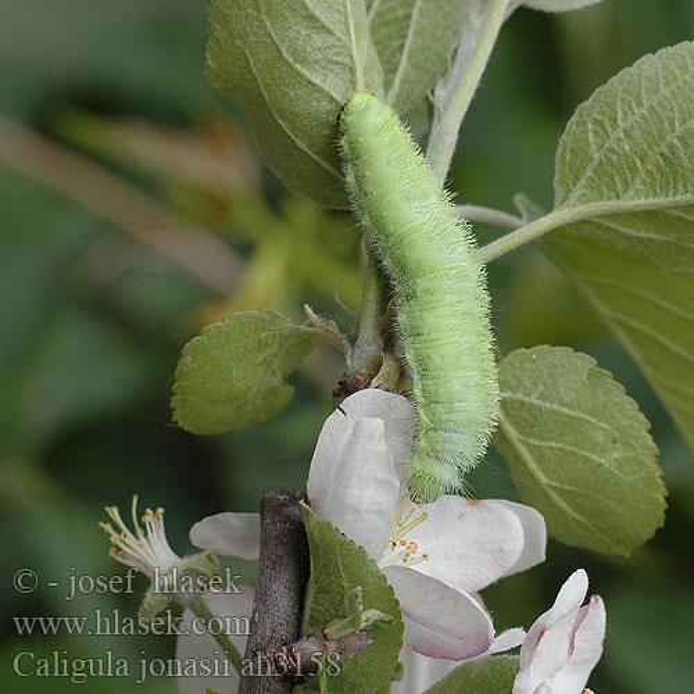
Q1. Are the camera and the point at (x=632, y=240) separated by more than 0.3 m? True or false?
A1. false

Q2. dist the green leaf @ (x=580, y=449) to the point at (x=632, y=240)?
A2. around 0.034 m

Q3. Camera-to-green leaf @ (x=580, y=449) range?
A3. around 0.237 m

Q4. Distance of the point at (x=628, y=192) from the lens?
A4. around 0.235 m

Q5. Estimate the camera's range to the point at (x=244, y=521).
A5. around 0.220 m

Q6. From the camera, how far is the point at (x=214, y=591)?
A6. around 0.227 m

